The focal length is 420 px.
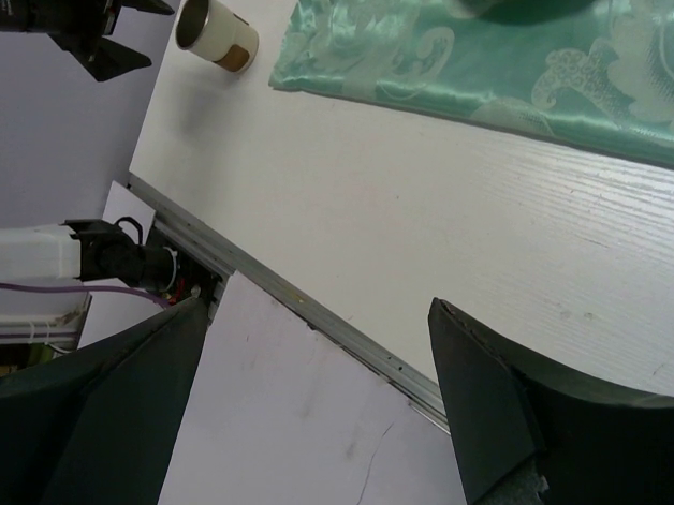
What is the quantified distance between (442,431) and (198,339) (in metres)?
0.273

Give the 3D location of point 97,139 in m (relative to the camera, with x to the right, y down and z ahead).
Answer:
(-0.443, -0.208, 0.769)

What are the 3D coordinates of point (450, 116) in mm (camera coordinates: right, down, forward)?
(100, -121, 375)

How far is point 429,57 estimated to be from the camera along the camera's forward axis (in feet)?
1.278

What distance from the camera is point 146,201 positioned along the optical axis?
2.391 feet

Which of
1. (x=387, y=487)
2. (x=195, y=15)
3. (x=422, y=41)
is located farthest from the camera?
(x=195, y=15)

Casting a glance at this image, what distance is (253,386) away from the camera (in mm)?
496

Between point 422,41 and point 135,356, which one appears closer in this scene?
point 135,356

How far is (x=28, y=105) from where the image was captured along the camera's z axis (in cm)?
68.1

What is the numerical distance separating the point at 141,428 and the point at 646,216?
318 millimetres

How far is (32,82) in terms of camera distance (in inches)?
26.56

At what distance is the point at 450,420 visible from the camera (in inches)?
4.84

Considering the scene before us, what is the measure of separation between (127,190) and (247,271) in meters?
0.386

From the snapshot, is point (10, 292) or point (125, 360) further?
point (10, 292)

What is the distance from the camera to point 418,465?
355 mm

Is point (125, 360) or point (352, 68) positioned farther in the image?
point (352, 68)

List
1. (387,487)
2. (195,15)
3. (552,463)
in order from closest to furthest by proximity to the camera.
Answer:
(552,463) < (387,487) < (195,15)

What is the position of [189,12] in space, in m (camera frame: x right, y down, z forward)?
(-0.190, -0.310, 0.540)

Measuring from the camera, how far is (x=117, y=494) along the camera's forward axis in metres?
0.088

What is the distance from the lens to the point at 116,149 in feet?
2.620

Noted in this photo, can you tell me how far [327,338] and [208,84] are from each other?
0.447 meters

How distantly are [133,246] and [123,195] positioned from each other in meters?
0.285

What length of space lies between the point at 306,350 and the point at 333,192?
0.173 m
